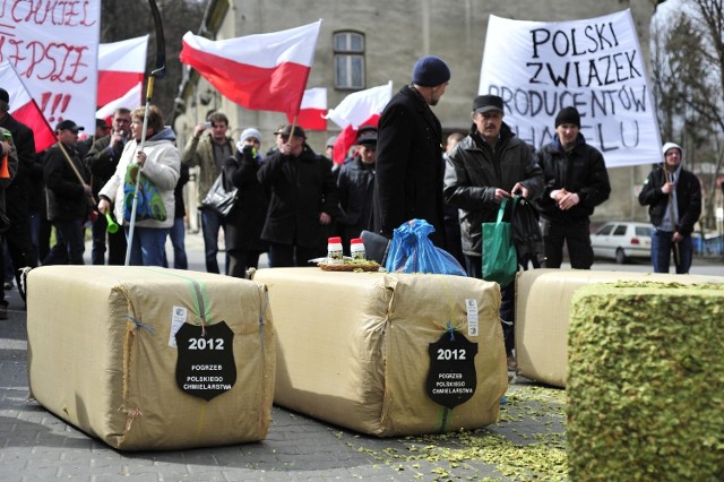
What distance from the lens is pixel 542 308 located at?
7.34 m

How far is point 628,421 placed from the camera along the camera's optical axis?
3.49 metres

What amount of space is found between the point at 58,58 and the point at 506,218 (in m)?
5.25

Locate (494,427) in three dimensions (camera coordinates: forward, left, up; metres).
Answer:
(5.95, -0.76, -1.07)

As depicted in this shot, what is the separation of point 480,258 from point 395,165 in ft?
4.39

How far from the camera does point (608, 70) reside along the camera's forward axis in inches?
448

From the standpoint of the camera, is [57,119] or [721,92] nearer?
[57,119]

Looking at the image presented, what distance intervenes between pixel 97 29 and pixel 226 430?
22.1ft

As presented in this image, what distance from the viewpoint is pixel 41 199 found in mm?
12812

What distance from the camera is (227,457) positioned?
5.04 metres

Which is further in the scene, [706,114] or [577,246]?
[706,114]

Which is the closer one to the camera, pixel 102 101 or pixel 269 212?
pixel 269 212

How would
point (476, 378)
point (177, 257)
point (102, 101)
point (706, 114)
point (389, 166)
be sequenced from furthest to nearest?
point (706, 114) → point (102, 101) → point (177, 257) → point (389, 166) → point (476, 378)

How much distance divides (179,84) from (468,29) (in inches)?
1244

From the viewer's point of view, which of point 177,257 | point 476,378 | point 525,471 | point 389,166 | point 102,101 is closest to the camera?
point 525,471

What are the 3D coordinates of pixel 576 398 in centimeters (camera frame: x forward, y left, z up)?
(361, -75, -55)

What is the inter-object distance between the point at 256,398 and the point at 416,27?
103 ft

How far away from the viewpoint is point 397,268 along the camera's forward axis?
6.42m

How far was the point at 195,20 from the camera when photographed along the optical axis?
172 ft

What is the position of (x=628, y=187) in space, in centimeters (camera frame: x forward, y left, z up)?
(3775, -971, 196)

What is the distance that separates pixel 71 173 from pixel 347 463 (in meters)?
7.02

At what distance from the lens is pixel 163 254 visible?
9.12 meters

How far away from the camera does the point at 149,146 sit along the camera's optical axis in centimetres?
878
